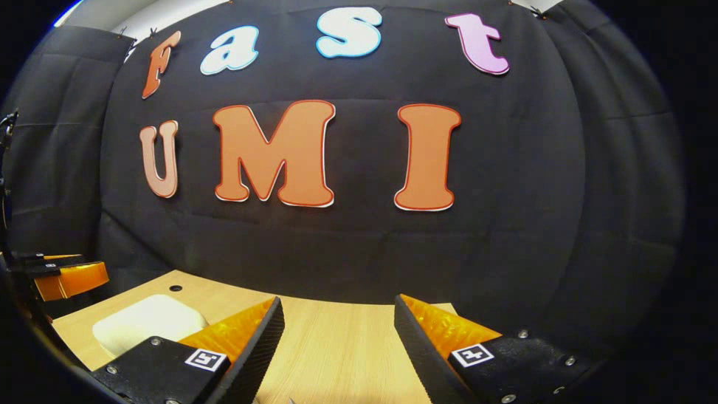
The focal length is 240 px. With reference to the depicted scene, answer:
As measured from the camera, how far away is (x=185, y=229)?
689 millimetres

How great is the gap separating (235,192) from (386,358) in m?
0.654

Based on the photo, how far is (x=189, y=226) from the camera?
0.684 meters

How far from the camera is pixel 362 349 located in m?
0.487

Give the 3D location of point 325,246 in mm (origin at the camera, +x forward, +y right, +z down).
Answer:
(659, -92, 143)

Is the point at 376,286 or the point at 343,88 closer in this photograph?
the point at 343,88

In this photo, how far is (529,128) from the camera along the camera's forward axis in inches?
20.57

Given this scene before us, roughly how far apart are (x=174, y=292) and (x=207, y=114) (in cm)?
71.7

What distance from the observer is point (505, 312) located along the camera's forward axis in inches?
25.37

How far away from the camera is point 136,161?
62.4cm

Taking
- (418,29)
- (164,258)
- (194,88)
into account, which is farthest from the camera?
(164,258)

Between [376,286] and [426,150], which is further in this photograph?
[376,286]

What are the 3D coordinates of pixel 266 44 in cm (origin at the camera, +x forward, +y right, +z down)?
(51.2, -25.6, -52.5)

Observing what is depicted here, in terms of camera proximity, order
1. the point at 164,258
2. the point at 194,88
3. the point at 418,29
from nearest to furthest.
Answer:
1. the point at 418,29
2. the point at 194,88
3. the point at 164,258

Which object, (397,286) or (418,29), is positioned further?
(397,286)

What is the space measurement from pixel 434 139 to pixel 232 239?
0.689 metres

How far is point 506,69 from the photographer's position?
49.0 cm

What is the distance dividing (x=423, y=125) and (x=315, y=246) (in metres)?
0.471

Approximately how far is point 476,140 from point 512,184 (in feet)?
0.582

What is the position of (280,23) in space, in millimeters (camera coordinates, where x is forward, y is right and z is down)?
(491, -217, -614)

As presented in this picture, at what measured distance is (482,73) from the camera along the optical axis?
502 mm

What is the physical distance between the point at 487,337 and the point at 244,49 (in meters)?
0.837

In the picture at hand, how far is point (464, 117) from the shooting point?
0.540 meters
